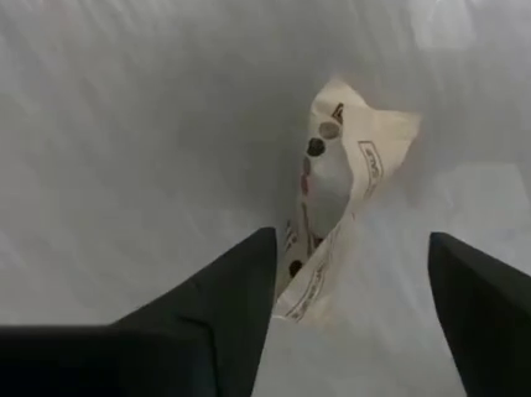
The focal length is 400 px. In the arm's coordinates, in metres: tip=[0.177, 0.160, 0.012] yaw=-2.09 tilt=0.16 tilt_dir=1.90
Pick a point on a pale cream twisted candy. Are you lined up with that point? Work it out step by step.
Pale cream twisted candy: pixel (329, 193)
Spot straight below the gripper: (359, 214)
Gap right in the image ≈ -0.007 m
Gap up in the image ≈ 0.019 m
Image right, in the arm's axes = (cos(yaw), sin(yaw)) = (cos(-2.09), sin(-2.09)) = (-0.496, -0.868)
Image up, in the arm's axes = (-sin(yaw), cos(yaw)) = (0.868, -0.496)
Move = gap right · image right + gap up · image up = -0.007 · (-0.496, -0.868) + 0.019 · (0.868, -0.496) = (0.020, -0.003) m
Target = tip + move = (0.177, 0.160) + (0.020, -0.003) = (0.197, 0.157) m
Length of the move = √(0.020² + (-0.003)²) = 0.02022 m
Lined up (within 0.02 m)? 0.02022 ≥ 0.02, so no
